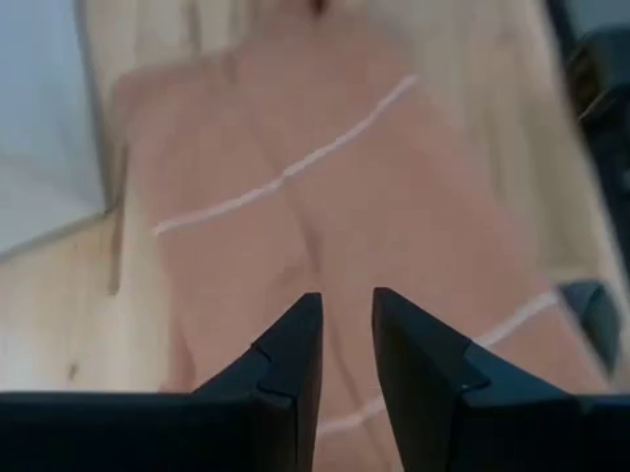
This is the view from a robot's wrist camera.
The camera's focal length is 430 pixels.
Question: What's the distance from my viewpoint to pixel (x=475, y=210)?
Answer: 30.4 centimeters

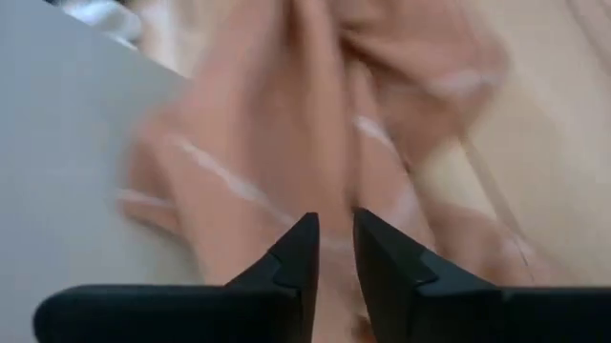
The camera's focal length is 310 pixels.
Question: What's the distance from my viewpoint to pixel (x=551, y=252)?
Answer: 14.7 centimeters

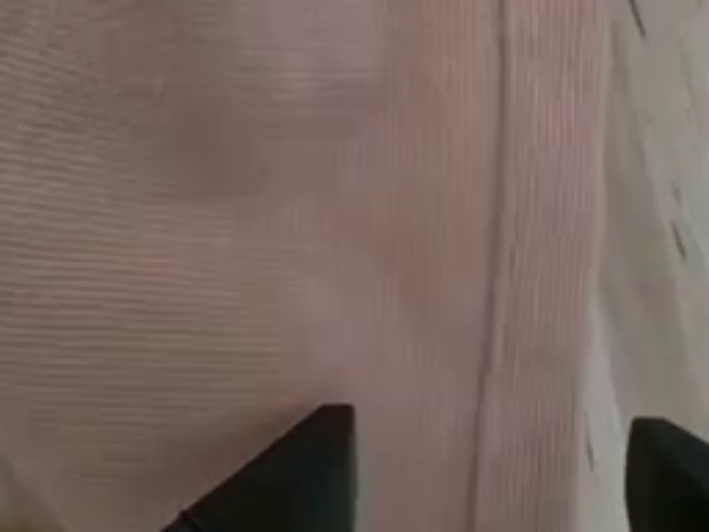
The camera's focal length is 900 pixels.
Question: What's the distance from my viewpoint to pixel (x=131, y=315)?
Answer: 13.0 centimeters

